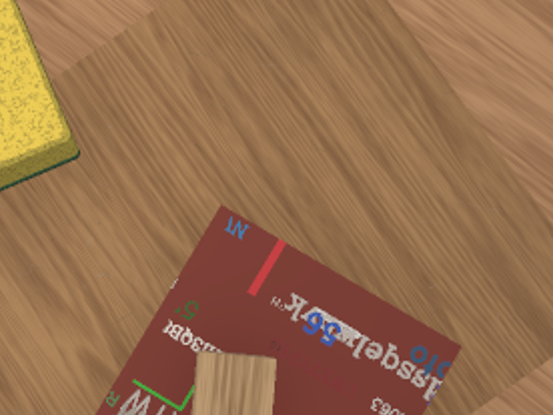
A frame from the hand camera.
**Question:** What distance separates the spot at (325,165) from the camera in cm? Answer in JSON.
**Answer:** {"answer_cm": 34.8}

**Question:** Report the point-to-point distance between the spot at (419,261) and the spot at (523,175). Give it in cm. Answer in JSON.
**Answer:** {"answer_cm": 6.7}

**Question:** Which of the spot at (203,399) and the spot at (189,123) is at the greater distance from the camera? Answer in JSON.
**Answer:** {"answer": "spot at (189,123)"}

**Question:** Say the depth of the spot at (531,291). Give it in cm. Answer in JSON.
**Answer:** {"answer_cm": 35.4}

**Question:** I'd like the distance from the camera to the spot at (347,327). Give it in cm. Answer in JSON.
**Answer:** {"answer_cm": 31.9}

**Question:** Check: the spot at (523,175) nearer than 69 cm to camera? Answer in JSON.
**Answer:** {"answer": true}

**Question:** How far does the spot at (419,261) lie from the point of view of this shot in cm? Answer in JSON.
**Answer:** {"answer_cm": 34.7}

